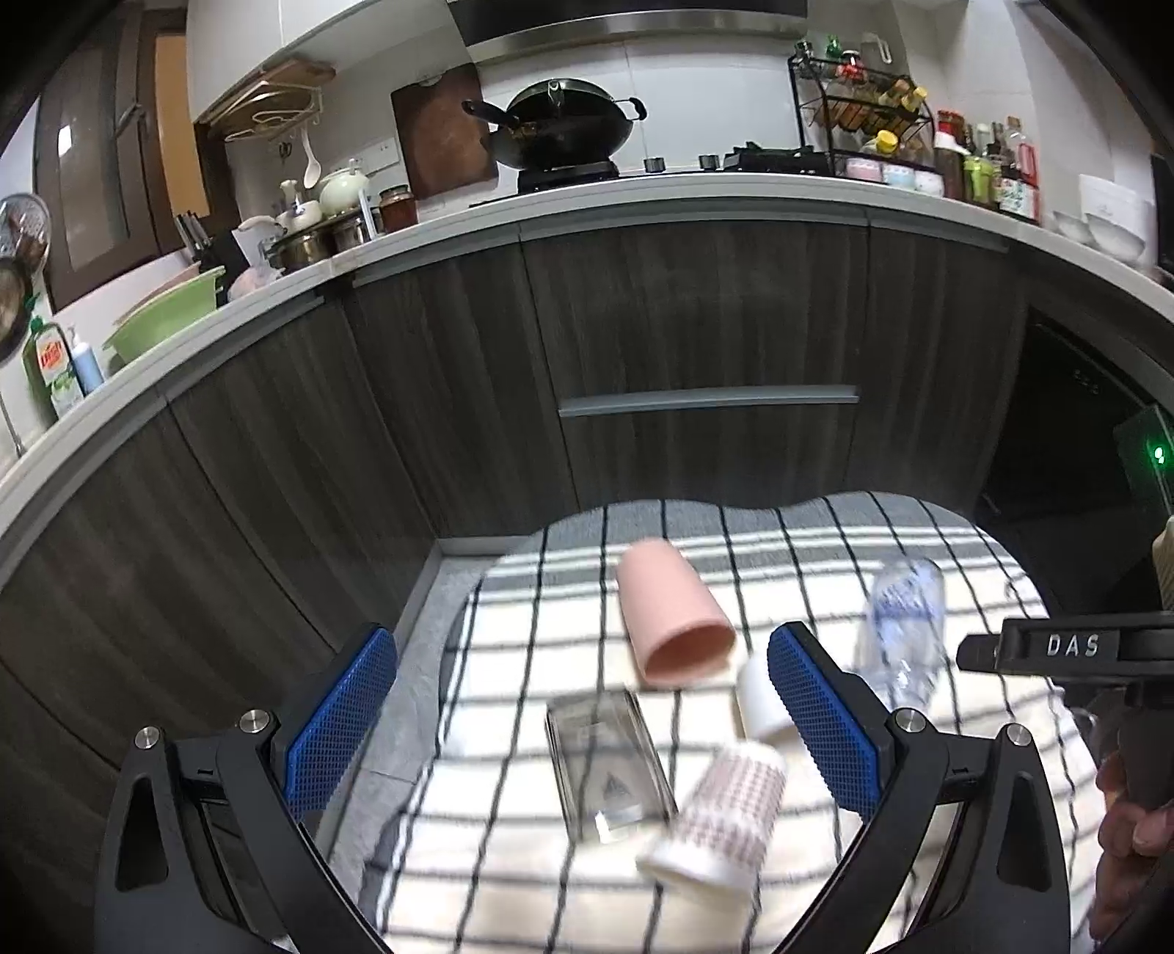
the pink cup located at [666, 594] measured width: 0.066 meters
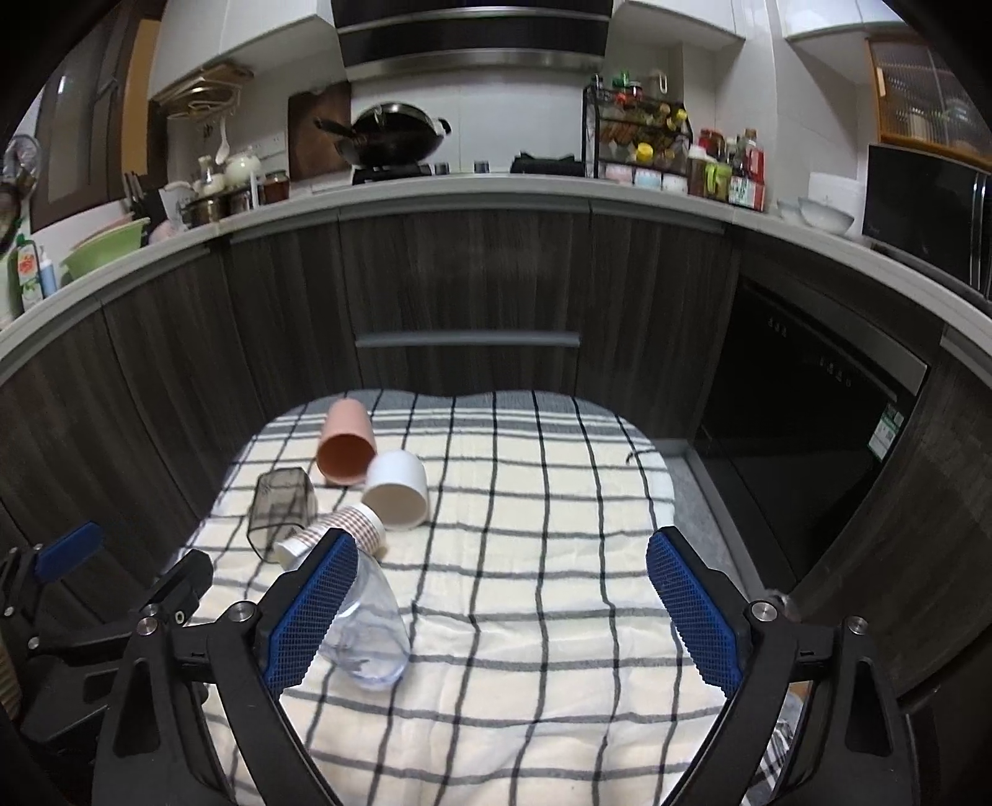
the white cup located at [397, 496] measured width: 0.062 meters
